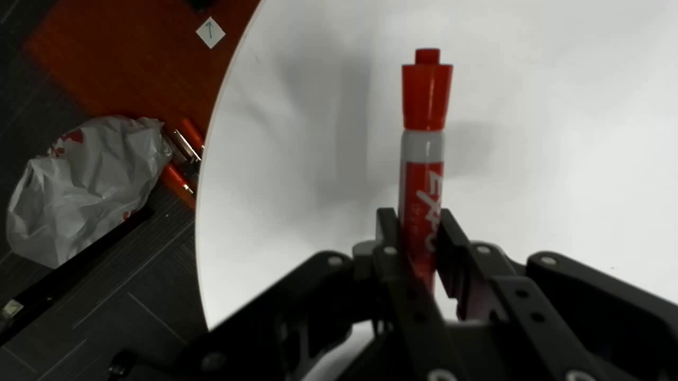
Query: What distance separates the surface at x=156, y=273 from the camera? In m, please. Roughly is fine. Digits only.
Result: 1.11
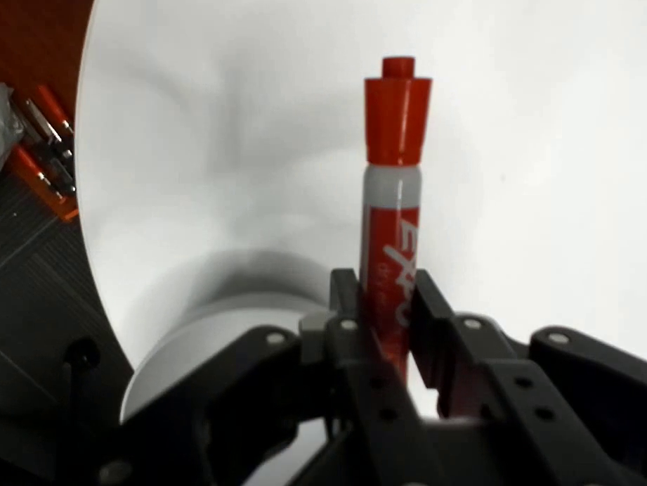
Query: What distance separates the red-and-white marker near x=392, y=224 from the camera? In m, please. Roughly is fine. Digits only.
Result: 0.14
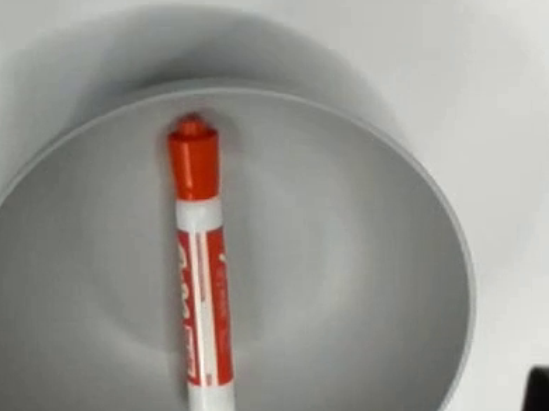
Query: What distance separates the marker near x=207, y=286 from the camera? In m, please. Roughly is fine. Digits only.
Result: 0.39
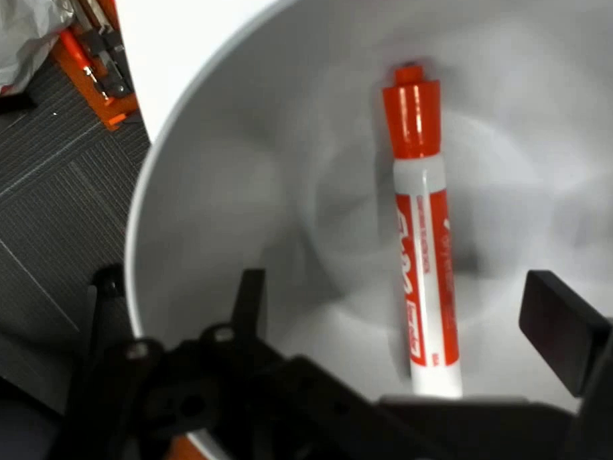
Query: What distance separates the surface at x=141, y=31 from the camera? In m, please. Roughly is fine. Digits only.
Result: 0.17
